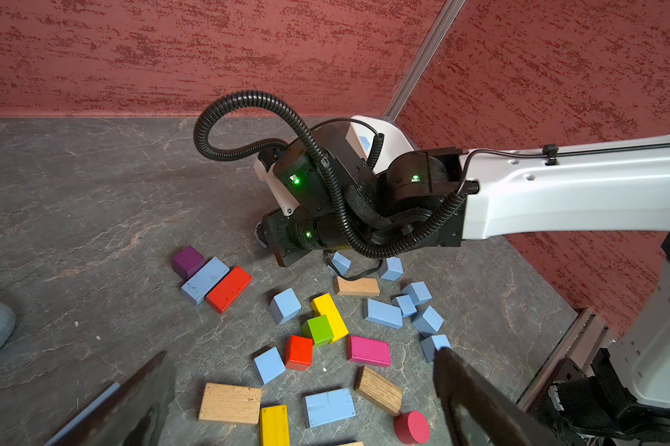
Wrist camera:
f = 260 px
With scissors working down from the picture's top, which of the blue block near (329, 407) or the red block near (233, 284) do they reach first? the red block
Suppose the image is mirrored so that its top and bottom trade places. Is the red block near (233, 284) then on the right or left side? left
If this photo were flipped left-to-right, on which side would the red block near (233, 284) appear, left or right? right
